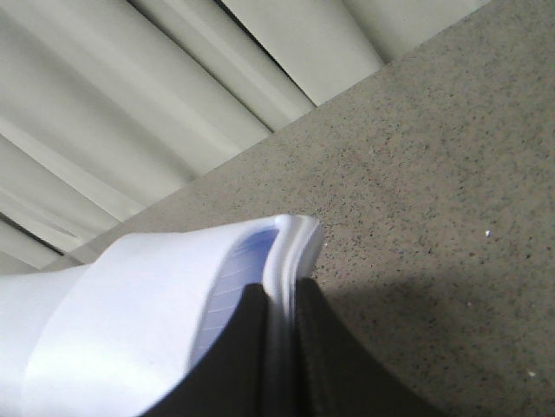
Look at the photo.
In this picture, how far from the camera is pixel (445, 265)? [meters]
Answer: Approx. 0.267 meters.
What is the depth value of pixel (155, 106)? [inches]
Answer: Approx. 23.5 inches.
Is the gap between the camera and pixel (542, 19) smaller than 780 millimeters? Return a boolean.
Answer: True
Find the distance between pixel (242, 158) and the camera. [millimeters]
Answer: Approx. 589 millimeters.
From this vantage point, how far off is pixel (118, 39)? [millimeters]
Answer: Approx. 506 millimeters.
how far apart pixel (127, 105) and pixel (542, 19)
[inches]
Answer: Approx. 20.1 inches.
